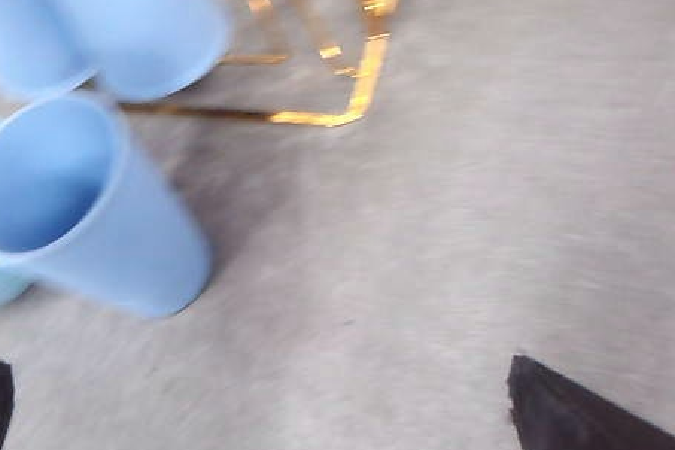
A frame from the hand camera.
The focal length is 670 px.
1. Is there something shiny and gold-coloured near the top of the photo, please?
Yes, there is.
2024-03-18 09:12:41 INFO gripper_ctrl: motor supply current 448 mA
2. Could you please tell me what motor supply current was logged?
448 mA
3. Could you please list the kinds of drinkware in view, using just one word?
Cups
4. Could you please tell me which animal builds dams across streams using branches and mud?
The beaver
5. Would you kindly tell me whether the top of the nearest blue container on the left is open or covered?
It's open.
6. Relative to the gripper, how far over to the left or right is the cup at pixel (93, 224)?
67mm left to line up with the cup at pixel (93, 224).
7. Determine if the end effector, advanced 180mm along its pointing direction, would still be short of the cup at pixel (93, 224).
no
